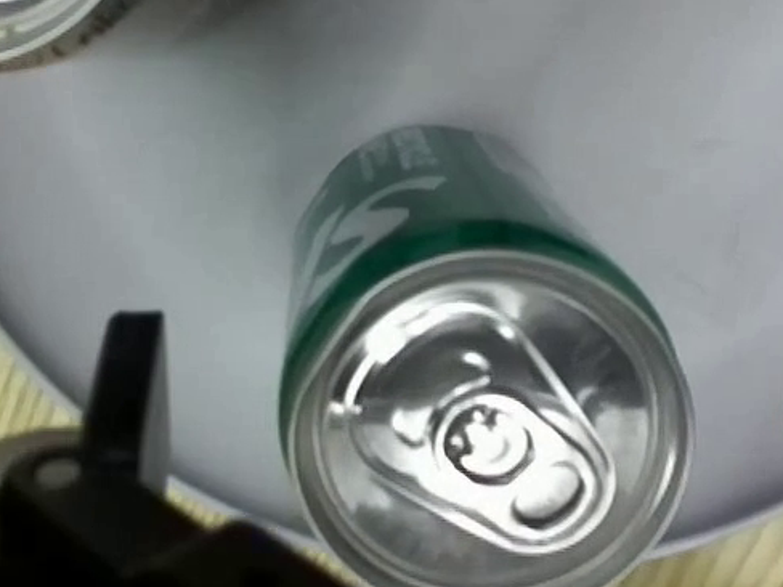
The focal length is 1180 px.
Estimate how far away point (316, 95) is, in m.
0.256
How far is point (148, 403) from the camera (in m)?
0.132
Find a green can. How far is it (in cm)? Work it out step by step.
Pixel: (483, 387)
Edges: (283, 380), (673, 348)
Apparent size = √((673 - 283)² + (380 - 348)²) = 391 px
Actual size ≈ 5.2 cm
Distance = focal length · actual size / apparent size = 1180 · 5.2 / 391 = 15.7 cm
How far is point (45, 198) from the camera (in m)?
0.261
